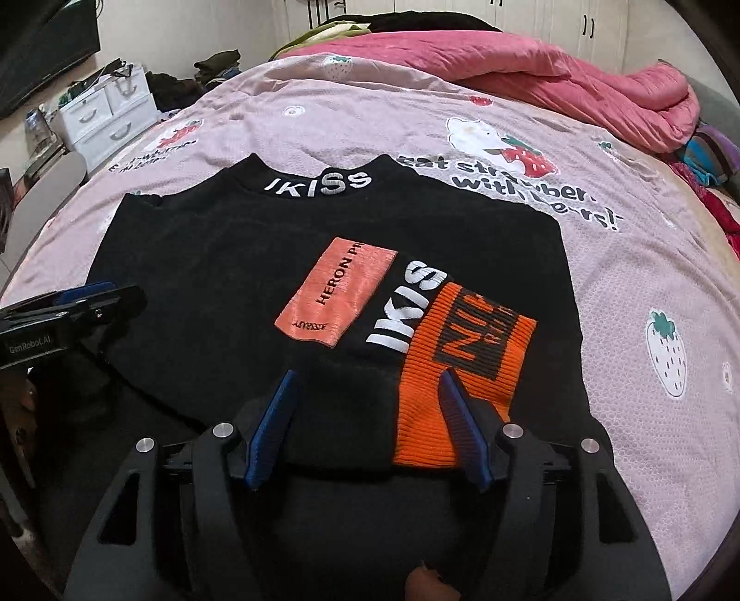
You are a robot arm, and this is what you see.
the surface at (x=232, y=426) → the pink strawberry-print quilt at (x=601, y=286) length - 9 inches
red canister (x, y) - red canister not found
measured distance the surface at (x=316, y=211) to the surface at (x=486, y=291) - 5 inches
